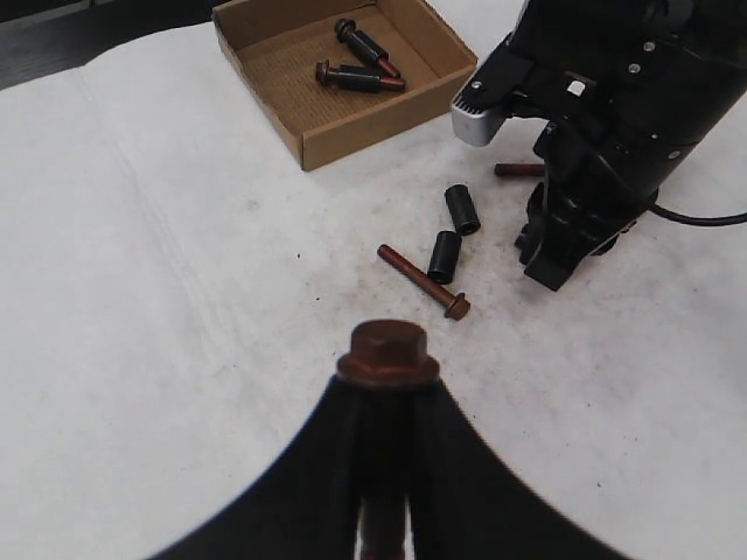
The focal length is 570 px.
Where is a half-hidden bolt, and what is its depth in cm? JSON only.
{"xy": [516, 172], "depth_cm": 43.6}
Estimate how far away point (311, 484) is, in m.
0.076
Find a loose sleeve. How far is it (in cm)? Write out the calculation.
Pixel: (463, 209)
Edge pixels: (454, 186), (470, 235)
Size in pixels = sqrt((470 - 454)^2 + (235 - 186)^2) = 52 px
Physical size ≈ 3.7 cm
Distance = focal length * physical size / size in pixels = 570 * 3.7 / 52 = 40.6 cm
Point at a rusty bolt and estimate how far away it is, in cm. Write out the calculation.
Pixel: (420, 281)
Edge pixels: (388, 245), (465, 315)
Size in pixels = sqrt((465 - 388)^2 + (315 - 245)^2) = 104 px
Physical size ≈ 7.2 cm
Distance = focal length * physical size / size in pixels = 570 * 7.2 / 104 = 39.5 cm
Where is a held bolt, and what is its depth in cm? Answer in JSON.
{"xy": [388, 351], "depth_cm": 10.3}
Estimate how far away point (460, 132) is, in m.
0.320
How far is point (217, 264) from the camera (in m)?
0.388
